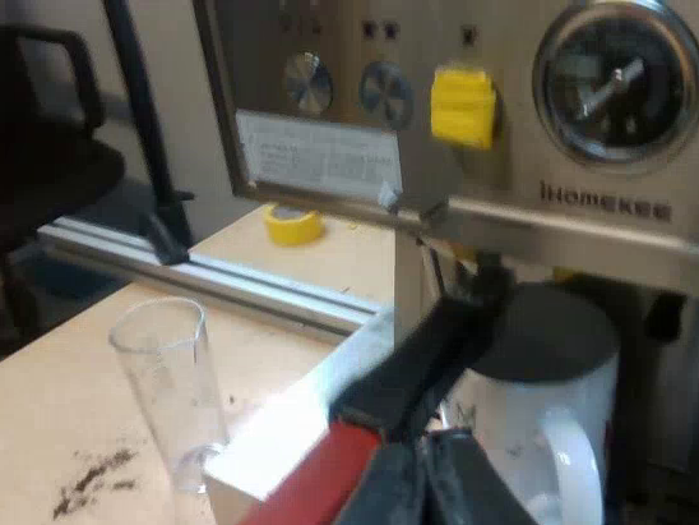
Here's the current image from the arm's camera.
[request] How wide does the hand have to open to take the yellow button at (462, 95)? (in cm) Roughly is fine. Reply in plain English.
[reply] The yellow button at (462, 95): about 2 centimetres.
[request] How far is the white mug at (536, 399) away from the yellow button at (462, 95)? (in cm) Roughly is fine. Reply in plain English.
[reply] approx 14 centimetres
[request] Which one is more in the foreground, the yellow button at (462, 95) or the white mug? Reply in plain English.
[reply] The yellow button, by the look of it.
[request] Could you estimate how far the machine is from the camera? (in cm) Roughly is fine. Reply in plain English.
[reply] It's about 22 centimetres away.
